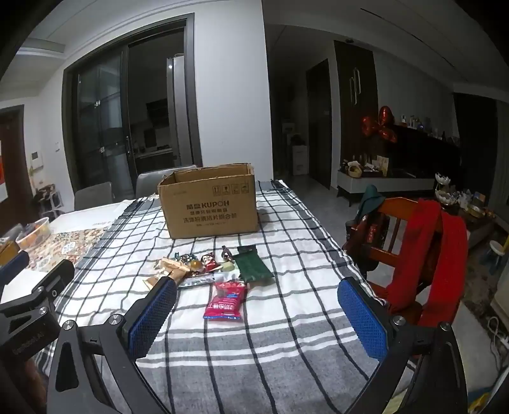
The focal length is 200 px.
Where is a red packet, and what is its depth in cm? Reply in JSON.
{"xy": [226, 301], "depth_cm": 27.6}
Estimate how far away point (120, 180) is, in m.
1.597
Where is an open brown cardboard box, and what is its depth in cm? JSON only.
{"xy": [210, 204], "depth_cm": 44.8}
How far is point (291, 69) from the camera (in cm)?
292.7
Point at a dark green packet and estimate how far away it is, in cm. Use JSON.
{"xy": [254, 266], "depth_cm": 35.0}
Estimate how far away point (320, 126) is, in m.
2.868
